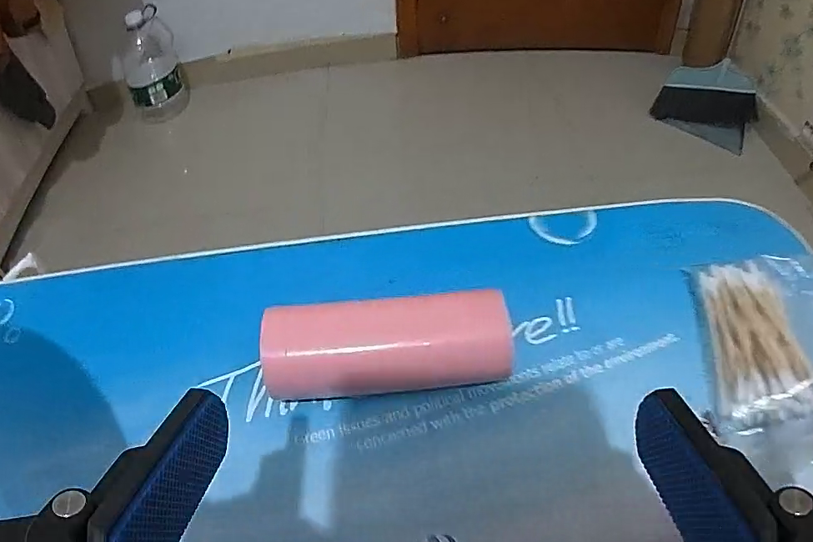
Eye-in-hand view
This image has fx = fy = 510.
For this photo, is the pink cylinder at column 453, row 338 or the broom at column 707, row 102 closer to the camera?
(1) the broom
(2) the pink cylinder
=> 2
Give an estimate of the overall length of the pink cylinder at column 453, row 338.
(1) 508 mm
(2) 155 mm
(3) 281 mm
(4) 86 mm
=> 4
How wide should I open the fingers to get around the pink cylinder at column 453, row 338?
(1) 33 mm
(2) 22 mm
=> 1
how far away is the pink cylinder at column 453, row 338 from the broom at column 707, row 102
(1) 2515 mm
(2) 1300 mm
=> 2
